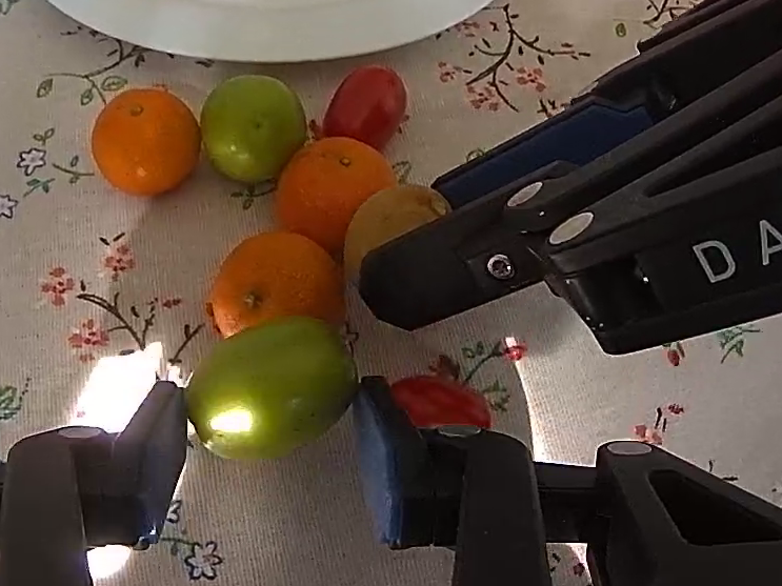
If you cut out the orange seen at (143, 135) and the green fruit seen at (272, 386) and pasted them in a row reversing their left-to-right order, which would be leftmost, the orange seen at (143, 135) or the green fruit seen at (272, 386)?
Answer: the green fruit
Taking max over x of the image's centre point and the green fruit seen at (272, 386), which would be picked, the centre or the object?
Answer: the centre
